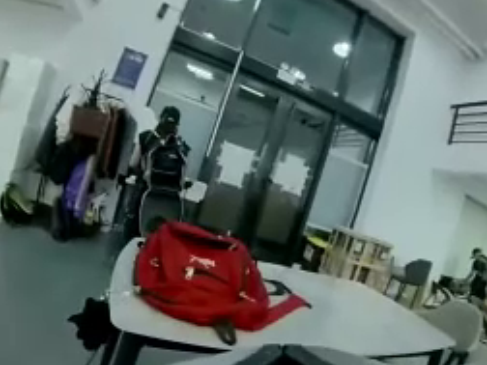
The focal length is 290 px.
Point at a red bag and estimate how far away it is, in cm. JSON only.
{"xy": [205, 279], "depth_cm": 72.4}
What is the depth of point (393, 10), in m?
4.120
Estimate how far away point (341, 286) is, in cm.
128.9
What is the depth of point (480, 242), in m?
5.747
